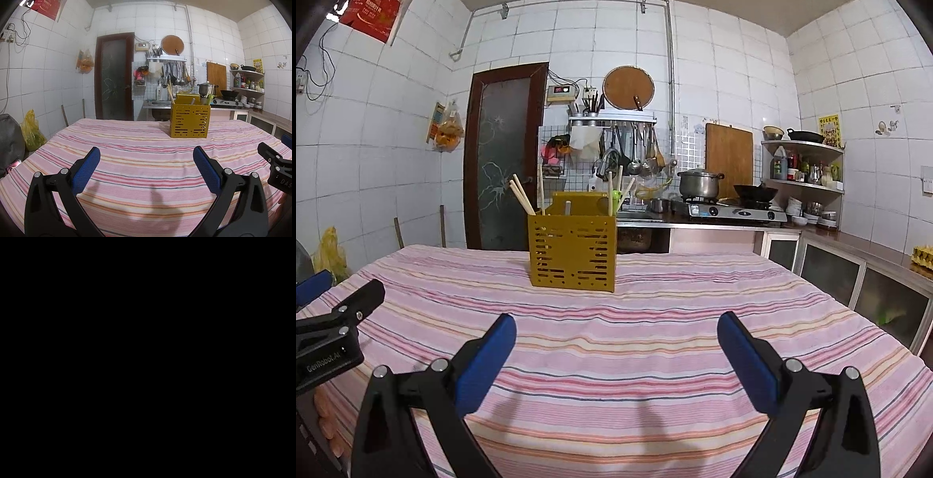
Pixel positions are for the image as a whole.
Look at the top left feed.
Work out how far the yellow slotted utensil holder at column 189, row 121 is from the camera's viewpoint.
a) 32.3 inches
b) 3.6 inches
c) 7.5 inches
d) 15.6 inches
d
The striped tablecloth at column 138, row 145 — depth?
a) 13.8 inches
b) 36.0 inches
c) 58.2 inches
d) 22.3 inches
a
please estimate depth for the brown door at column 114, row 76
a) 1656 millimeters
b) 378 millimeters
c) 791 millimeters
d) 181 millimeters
a
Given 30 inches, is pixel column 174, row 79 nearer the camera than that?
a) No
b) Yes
a
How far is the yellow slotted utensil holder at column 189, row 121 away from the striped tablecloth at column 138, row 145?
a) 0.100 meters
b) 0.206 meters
b
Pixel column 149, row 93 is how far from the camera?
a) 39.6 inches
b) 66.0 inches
b
